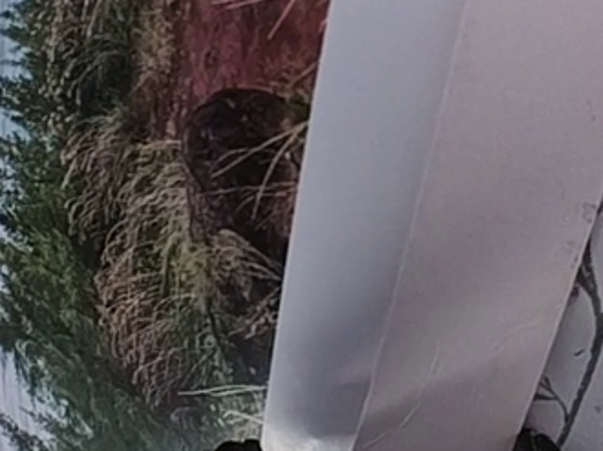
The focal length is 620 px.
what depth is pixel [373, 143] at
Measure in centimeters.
9.2
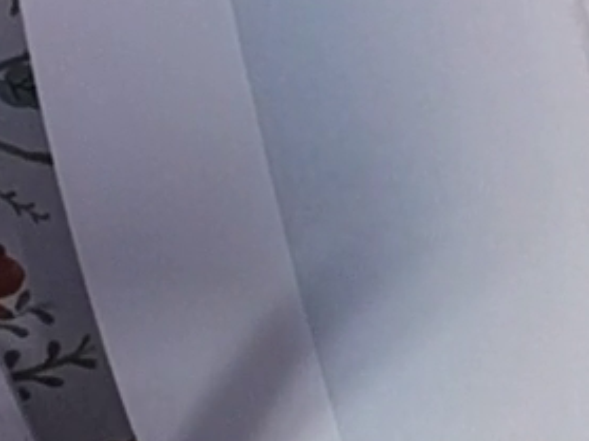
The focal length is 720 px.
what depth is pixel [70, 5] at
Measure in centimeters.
11.1
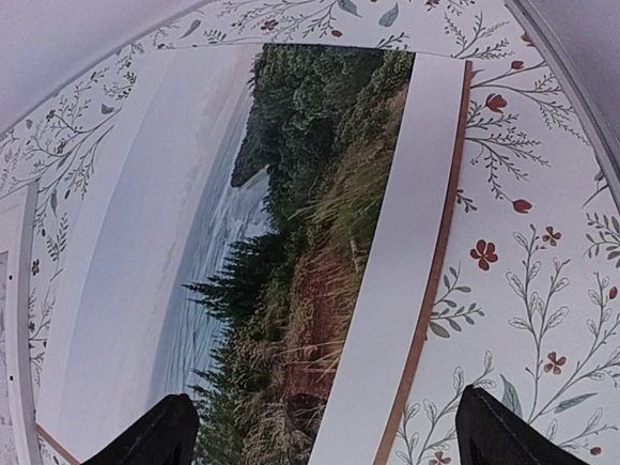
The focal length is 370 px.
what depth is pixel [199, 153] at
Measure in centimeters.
26.6
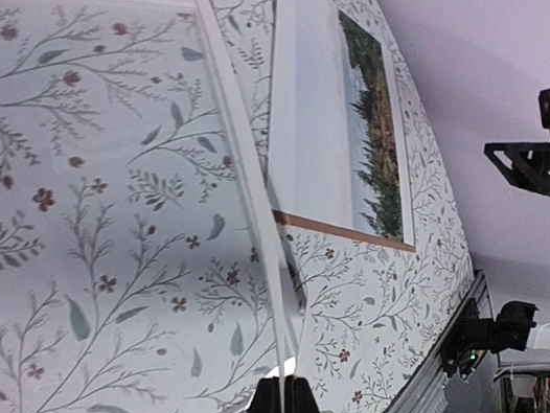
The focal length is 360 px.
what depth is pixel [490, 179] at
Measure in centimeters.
67.6
